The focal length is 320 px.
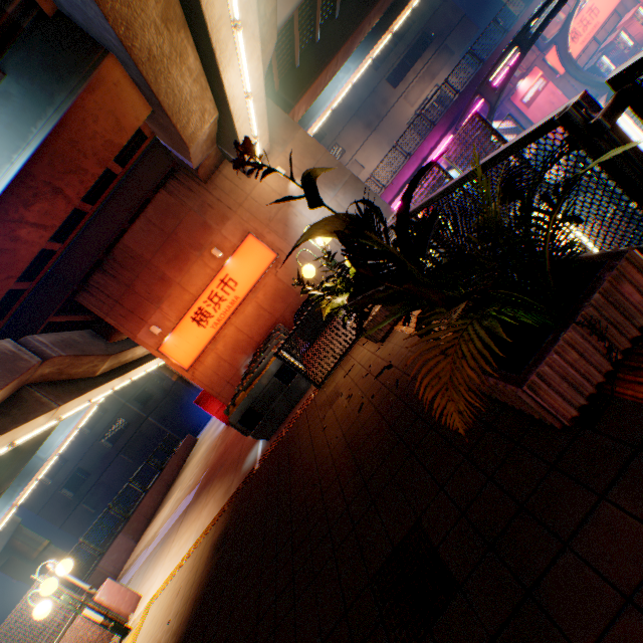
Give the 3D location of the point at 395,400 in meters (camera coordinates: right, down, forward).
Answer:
(0.88, 0.94, 3.85)

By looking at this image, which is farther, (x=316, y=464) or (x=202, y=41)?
(x=202, y=41)

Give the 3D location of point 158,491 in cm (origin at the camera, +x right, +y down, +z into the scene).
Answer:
(-939, 979, 1848)

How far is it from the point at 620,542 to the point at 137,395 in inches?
1789

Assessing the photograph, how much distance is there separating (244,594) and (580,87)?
3019 cm

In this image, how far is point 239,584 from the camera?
4.08 meters

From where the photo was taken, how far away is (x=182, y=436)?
39.6m

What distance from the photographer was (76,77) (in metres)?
6.67

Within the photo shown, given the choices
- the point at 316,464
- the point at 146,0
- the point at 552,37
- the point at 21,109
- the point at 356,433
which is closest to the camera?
the point at 356,433

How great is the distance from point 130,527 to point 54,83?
693 inches

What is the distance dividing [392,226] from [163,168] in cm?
1394

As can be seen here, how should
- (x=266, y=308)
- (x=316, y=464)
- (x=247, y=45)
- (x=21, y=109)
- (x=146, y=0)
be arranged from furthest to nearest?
(x=266, y=308), (x=247, y=45), (x=21, y=109), (x=146, y=0), (x=316, y=464)

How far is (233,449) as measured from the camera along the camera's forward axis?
34.3ft

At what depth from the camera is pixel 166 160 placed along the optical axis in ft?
46.3

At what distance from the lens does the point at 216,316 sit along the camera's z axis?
14617 millimetres

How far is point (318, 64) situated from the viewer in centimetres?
1783

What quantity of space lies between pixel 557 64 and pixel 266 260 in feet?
72.8

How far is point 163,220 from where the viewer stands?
46.6 ft

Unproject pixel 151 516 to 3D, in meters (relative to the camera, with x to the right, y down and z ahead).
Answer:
(-8.86, 10.17, 16.73)

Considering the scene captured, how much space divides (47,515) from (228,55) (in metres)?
52.1

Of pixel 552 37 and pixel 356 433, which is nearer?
pixel 356 433

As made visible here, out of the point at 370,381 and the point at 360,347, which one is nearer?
the point at 370,381

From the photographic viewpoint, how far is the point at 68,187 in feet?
26.5
